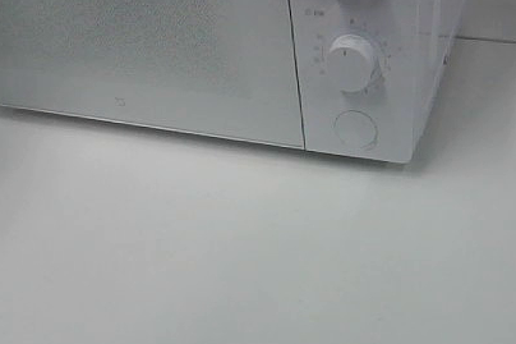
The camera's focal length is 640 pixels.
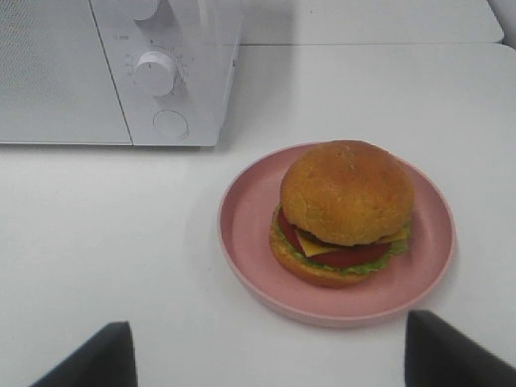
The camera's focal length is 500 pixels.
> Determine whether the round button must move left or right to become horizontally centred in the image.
Right.
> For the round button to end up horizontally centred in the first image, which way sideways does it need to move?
Left.
